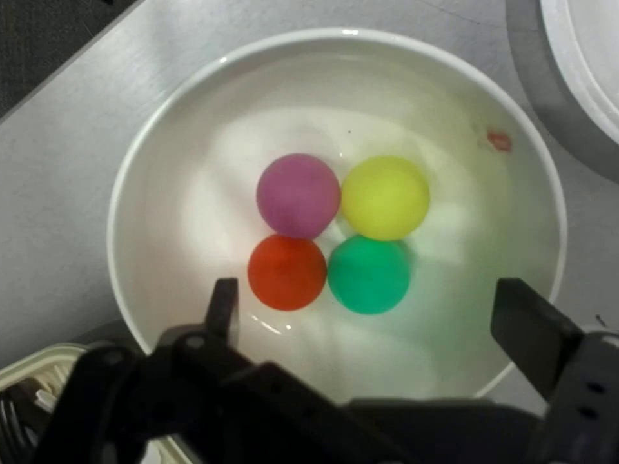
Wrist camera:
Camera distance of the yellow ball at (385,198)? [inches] 8.3 inches.
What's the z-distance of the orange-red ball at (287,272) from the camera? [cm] 23.1 centimeters.
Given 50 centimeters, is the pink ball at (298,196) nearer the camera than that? Yes.
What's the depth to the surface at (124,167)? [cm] 17.0 centimeters.
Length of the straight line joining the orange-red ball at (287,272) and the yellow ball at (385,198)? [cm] 5.9 centimeters.
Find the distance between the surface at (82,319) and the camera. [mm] 291 millimeters.
